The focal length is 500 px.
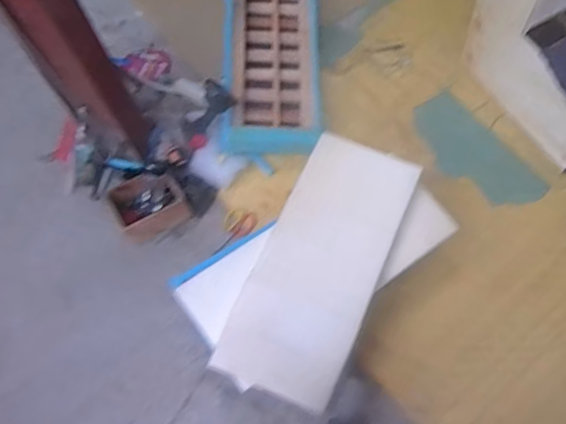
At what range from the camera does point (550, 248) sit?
149.6cm

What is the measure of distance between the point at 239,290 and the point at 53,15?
81.6cm

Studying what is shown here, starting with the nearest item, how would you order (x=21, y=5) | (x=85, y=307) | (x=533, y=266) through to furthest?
1. (x=21, y=5)
2. (x=533, y=266)
3. (x=85, y=307)

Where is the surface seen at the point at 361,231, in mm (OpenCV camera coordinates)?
(236, 57, 1469)

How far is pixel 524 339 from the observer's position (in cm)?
140.4

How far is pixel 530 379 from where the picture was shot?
1.36 metres

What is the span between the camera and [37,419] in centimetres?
151.7

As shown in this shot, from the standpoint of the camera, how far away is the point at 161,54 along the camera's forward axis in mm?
2016

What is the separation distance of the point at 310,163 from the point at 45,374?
39.22 inches

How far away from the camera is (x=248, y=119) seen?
1.77 m

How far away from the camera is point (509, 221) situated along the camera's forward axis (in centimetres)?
153.4

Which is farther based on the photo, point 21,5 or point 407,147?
point 407,147

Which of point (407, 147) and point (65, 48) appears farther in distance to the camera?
point (407, 147)

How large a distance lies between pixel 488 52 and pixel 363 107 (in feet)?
1.60

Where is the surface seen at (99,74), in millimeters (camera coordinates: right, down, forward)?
(-505, -385, 1556)

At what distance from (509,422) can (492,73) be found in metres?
1.19

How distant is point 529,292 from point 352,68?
1.03 m

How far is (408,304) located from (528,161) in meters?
0.75

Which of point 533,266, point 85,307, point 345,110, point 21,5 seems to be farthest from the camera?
point 345,110

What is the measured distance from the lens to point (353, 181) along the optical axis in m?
1.50

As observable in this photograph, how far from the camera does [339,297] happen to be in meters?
1.42

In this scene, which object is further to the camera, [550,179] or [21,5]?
[550,179]

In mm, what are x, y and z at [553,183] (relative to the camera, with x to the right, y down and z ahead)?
(951, -104, 1663)
